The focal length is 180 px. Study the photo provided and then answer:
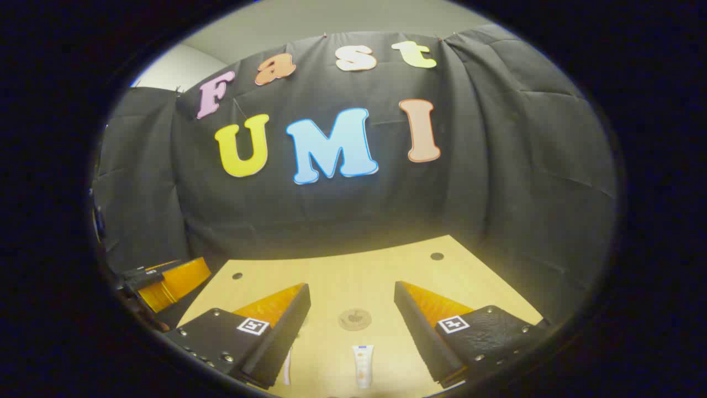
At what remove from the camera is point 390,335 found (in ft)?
1.066

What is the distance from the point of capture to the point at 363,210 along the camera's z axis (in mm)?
767

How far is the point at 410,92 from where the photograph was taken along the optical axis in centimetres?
63.1

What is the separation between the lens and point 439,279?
508mm

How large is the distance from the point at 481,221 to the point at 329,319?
2.928 feet

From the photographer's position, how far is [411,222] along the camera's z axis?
78.7cm

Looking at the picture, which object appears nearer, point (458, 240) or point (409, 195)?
point (409, 195)

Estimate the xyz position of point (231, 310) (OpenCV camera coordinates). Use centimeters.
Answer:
(-44.1, 43.3, 40.5)

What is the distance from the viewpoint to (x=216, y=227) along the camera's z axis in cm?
76.7

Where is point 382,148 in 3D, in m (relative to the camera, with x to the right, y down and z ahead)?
(0.118, -0.260, 0.697)

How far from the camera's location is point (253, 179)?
745mm

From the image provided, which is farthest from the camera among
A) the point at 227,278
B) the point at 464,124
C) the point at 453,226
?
the point at 453,226

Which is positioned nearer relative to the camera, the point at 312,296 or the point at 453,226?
the point at 312,296

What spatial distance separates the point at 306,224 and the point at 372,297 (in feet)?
1.555

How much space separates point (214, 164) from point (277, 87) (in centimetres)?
54.6

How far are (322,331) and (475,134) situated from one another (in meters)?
1.082

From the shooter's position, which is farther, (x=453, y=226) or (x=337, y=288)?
(x=453, y=226)

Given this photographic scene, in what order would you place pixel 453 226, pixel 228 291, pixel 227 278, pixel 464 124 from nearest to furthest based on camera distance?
pixel 228 291
pixel 227 278
pixel 464 124
pixel 453 226

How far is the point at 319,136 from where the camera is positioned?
0.690 metres

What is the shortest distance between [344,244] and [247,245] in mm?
533

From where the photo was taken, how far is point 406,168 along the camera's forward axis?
2.360 ft

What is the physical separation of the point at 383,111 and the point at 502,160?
0.612 metres

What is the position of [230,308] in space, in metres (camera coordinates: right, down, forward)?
(-0.451, 0.433, 0.413)
